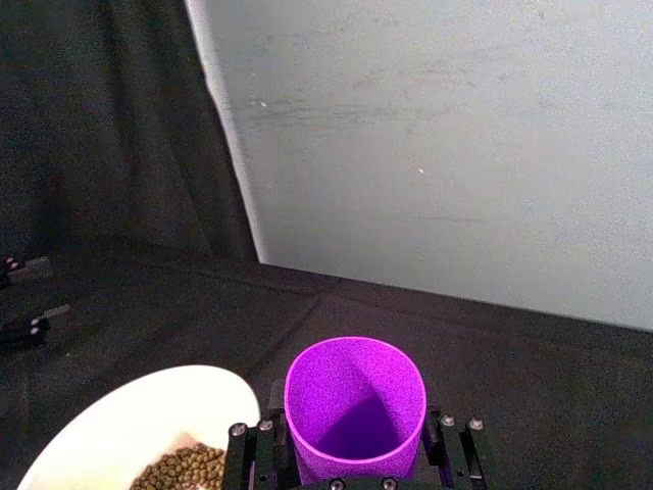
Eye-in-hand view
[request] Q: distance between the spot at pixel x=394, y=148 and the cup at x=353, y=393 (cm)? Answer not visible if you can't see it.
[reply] Roughly 58.9cm
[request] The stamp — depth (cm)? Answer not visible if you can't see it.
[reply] not visible
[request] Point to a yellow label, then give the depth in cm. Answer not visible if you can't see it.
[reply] not visible
